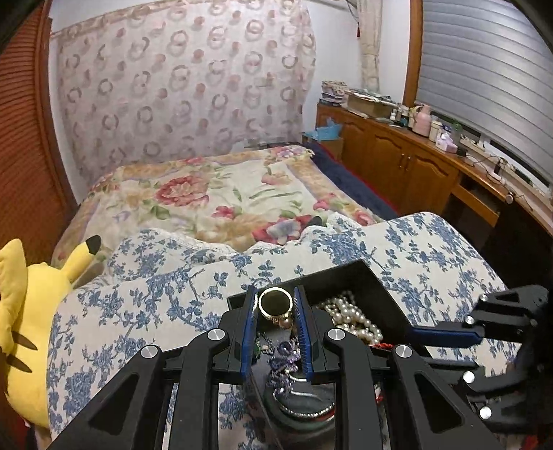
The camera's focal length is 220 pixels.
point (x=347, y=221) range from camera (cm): 78.4
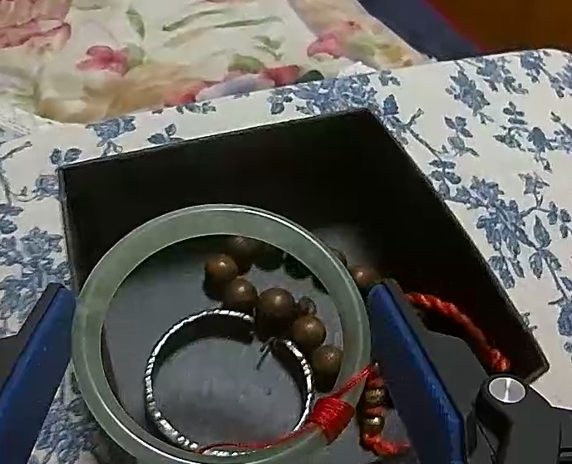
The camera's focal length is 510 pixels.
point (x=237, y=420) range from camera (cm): 16.8
